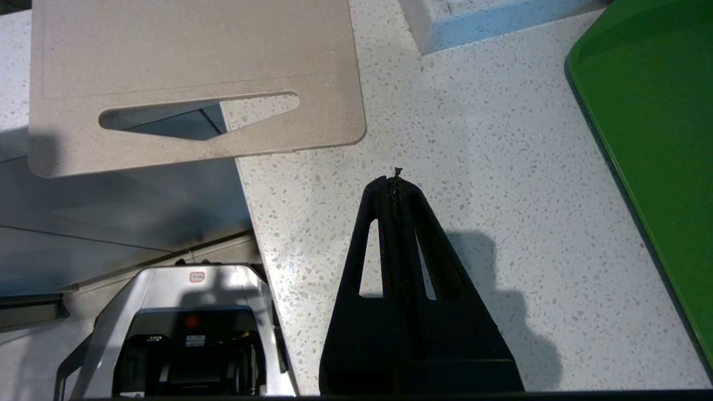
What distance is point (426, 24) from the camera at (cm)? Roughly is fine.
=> 27 cm.
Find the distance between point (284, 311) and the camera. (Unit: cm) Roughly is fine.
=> 25 cm.
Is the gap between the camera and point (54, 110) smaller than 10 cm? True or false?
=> False.
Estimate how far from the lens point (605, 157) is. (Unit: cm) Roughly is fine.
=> 29 cm.
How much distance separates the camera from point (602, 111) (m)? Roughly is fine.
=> 0.30 m.
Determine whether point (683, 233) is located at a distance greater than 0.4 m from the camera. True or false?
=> False.
